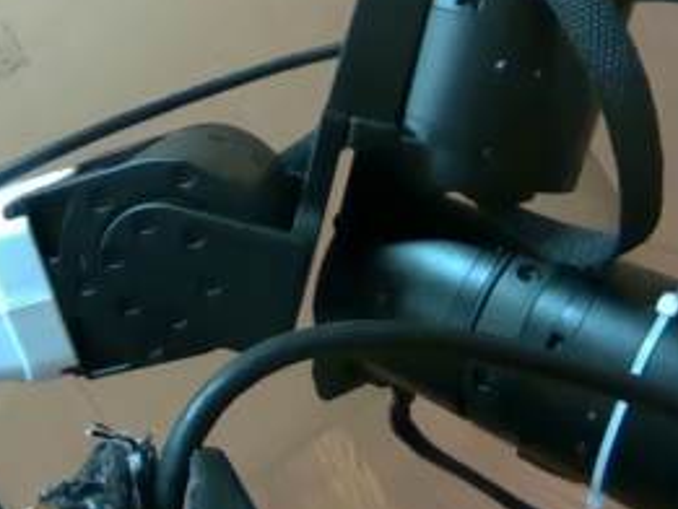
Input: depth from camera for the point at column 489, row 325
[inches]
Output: 8.7 inches
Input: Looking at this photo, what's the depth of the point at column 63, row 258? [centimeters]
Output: 22.7 centimeters
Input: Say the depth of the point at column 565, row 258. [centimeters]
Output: 22.9 centimeters
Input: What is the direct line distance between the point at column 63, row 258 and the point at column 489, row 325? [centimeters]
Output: 11.4 centimeters
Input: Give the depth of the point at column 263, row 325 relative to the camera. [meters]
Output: 0.225 meters
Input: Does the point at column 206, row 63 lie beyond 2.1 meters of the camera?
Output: no
